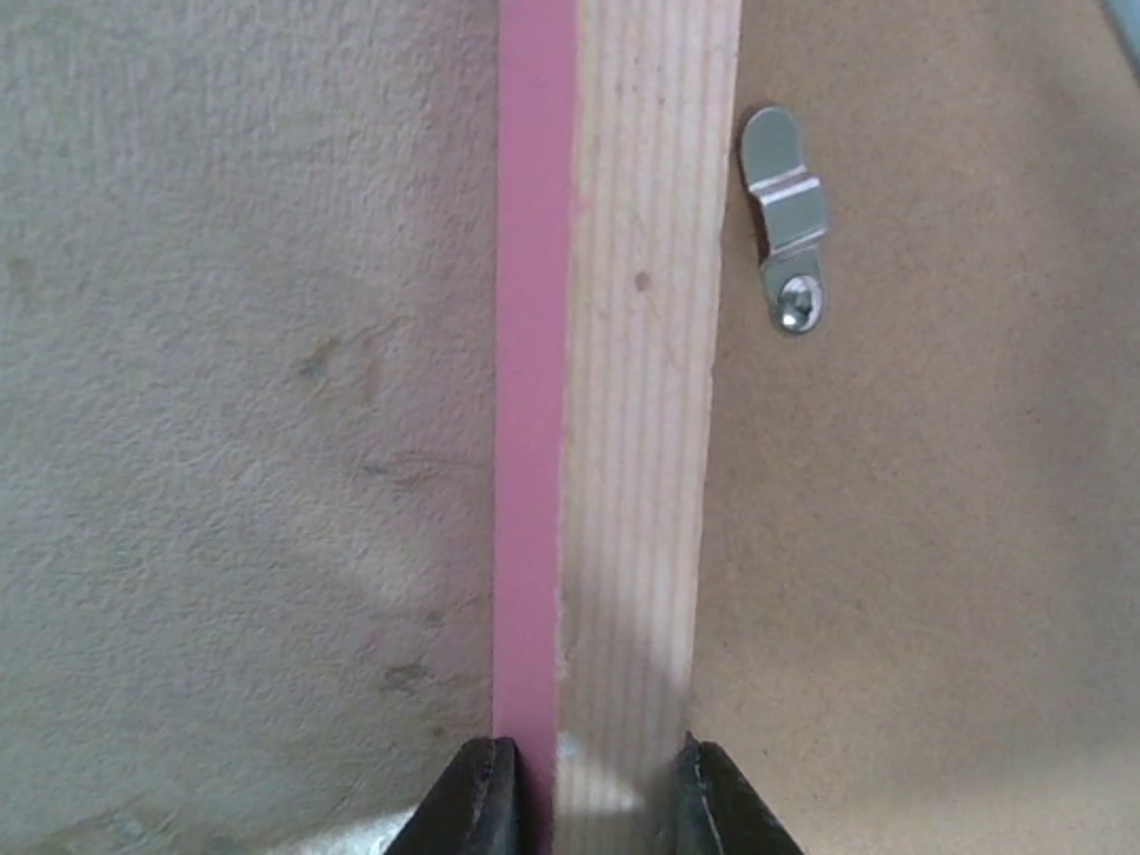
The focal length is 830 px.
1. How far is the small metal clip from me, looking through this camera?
~0.088 m
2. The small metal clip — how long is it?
~0.024 m
